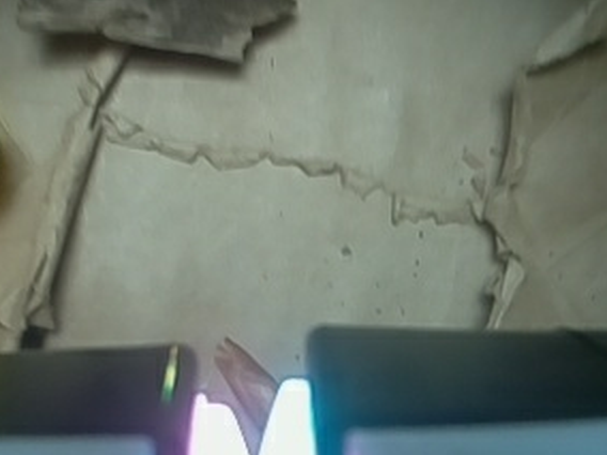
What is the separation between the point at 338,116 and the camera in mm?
179

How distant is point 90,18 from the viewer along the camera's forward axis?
155 millimetres

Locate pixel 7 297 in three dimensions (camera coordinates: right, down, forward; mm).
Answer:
(-68, 17, 159)

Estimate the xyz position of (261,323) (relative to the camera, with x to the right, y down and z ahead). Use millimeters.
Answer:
(-10, 23, 175)

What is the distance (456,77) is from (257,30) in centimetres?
5.2

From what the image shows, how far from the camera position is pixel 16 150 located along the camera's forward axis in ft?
0.550

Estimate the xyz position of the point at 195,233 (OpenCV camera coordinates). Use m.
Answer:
(-0.026, 0.002, 0.174)

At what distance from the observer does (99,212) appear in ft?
0.559

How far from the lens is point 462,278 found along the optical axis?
18.0 cm

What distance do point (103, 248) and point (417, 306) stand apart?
0.256 ft

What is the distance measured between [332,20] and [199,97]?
0.040 m

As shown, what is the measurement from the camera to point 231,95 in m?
0.176

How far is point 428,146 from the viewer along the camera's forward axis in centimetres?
18.0

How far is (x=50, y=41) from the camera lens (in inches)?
6.70

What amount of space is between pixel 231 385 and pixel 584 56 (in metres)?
0.117

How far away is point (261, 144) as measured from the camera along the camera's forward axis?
0.176m

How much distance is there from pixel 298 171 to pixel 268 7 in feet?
0.136

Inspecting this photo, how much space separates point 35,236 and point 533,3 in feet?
0.455
